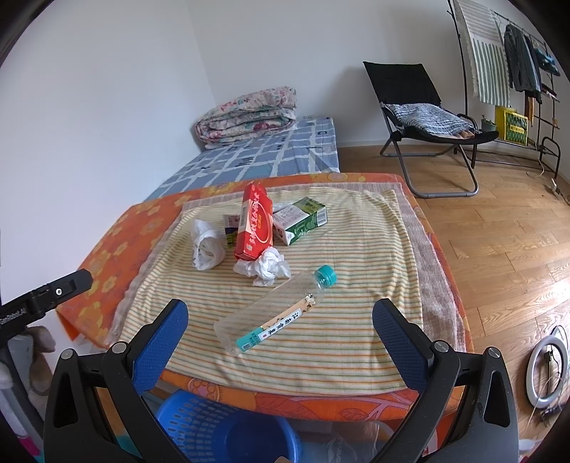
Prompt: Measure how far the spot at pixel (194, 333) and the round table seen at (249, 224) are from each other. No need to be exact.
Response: I don't see a round table.

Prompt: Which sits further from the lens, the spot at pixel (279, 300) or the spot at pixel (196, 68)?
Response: the spot at pixel (196, 68)

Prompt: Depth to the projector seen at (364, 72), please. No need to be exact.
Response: This photo doesn't show any projector.

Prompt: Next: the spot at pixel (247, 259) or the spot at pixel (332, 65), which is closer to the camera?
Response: the spot at pixel (247, 259)

